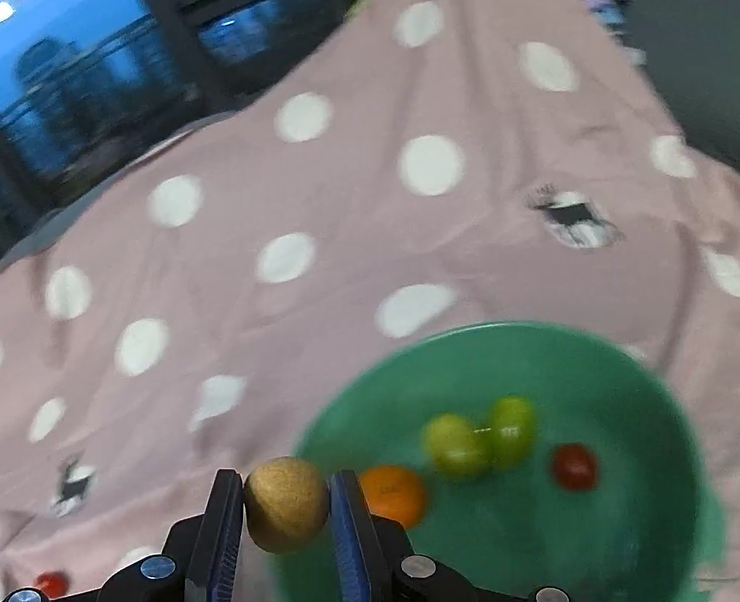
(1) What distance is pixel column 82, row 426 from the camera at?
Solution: Approximately 44.1 cm
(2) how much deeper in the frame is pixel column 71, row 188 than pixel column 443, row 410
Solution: Approximately 77.7 cm
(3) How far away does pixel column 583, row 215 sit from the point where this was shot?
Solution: Approximately 42.2 cm
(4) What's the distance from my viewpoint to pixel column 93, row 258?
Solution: Approximately 52.6 cm
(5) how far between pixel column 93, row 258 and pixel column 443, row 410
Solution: Approximately 50.4 cm
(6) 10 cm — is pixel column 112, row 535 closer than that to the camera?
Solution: No
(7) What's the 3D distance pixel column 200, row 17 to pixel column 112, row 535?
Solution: Approximately 117.6 cm
